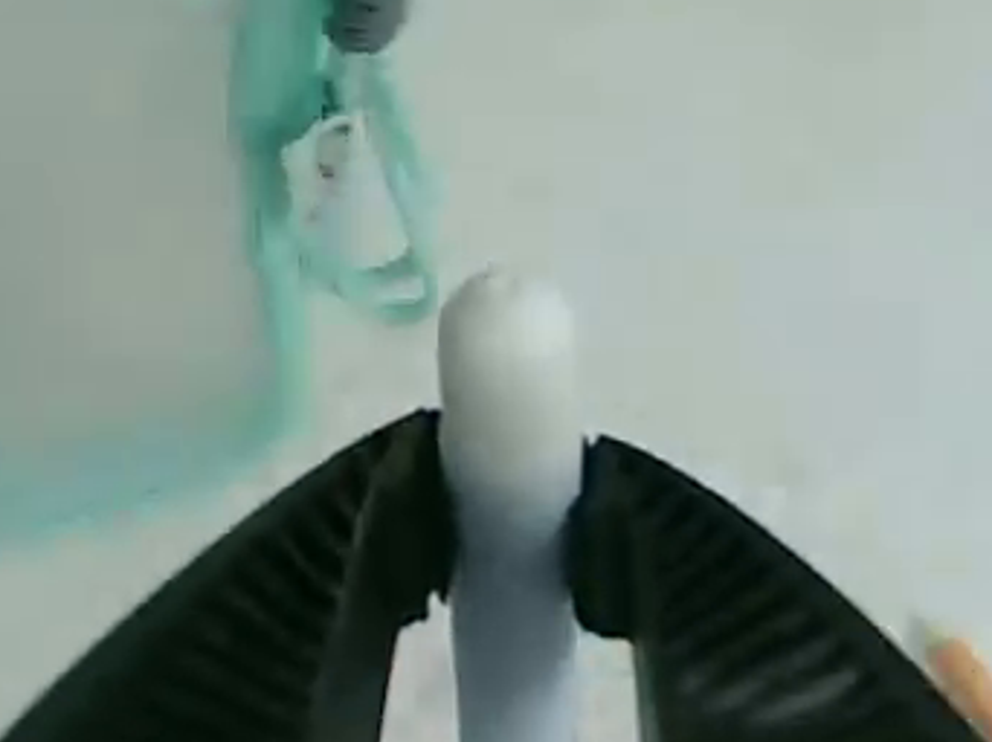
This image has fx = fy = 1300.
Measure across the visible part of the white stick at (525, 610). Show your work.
Physical size ≈ 1.3 cm
Endpoints: (451, 610), (572, 610)
Size in the image = 572 − 451 = 121 px
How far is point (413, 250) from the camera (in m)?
0.38
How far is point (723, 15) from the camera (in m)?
0.44
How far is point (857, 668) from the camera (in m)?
0.10
